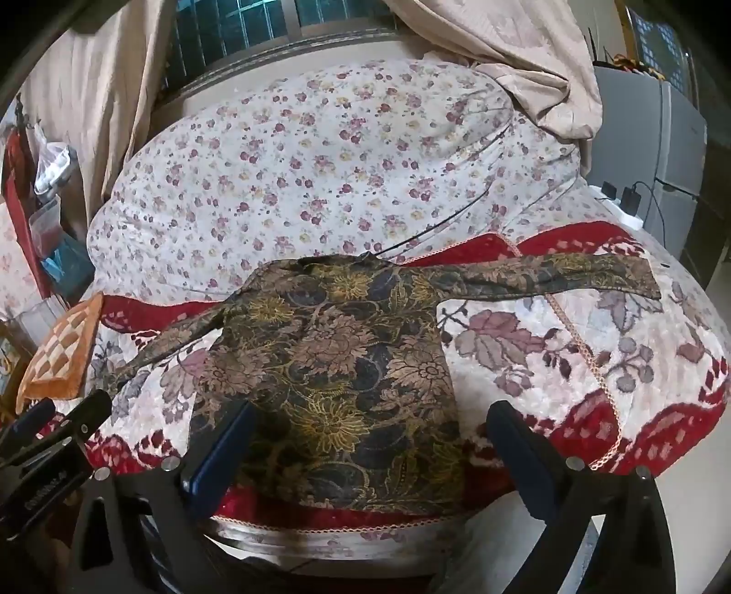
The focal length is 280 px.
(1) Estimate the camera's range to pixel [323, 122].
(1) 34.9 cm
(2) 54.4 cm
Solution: (2) 54.4 cm
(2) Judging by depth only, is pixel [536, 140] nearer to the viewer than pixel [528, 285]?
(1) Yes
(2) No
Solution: (2) No
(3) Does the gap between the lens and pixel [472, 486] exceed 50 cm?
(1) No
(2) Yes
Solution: (1) No
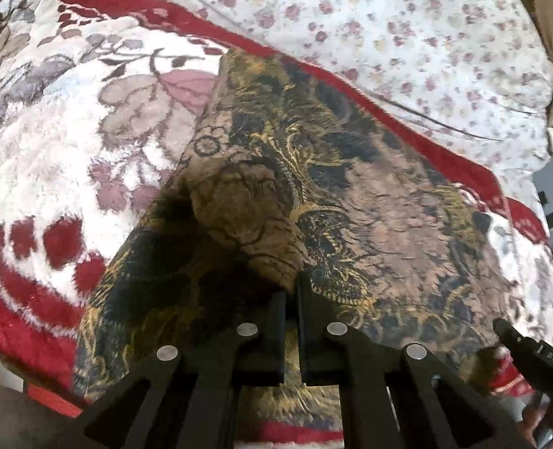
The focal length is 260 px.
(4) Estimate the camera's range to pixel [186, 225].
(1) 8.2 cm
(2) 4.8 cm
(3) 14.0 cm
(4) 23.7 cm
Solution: (3) 14.0 cm
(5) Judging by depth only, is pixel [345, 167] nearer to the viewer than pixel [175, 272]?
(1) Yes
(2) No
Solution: (2) No
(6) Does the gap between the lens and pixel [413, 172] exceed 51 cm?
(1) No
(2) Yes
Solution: (1) No
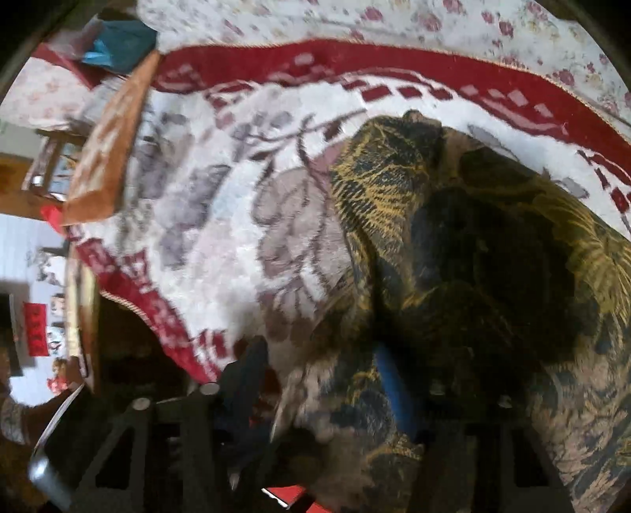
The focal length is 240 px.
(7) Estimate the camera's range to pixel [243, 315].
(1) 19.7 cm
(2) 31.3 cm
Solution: (1) 19.7 cm
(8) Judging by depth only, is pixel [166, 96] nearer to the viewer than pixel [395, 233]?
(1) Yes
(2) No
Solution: (2) No
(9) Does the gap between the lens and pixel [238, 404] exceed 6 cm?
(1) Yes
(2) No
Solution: (1) Yes
